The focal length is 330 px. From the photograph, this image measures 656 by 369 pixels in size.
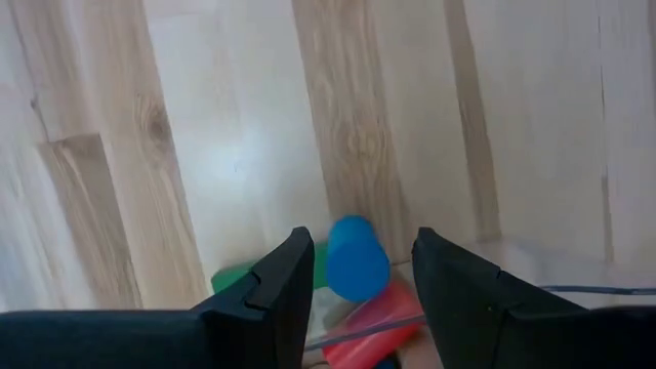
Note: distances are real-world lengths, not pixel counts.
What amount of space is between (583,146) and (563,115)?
24mm

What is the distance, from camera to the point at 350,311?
0.214 meters

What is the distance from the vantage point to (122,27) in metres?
0.195

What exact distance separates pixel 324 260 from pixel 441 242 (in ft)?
0.403

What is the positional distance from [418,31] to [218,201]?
0.160 metres

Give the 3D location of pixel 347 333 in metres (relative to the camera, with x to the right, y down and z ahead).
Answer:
(0.010, 0.086, 0.195)

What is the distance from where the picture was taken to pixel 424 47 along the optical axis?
0.198 metres

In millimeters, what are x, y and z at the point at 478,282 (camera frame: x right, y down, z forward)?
(31, 20, 69)

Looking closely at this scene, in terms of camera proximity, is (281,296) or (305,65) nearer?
(281,296)

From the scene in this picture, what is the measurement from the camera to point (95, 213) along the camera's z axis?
0.679ft

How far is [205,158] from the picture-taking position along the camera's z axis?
0.204 metres

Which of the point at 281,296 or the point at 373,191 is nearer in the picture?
the point at 281,296

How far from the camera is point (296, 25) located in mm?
196

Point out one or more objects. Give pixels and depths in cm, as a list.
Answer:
- blue cylinder (357, 255): 15.1 cm

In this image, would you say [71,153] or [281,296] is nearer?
[281,296]

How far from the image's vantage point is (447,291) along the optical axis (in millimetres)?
79

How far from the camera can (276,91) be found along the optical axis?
0.200 m

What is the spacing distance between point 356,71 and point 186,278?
16.8 centimetres
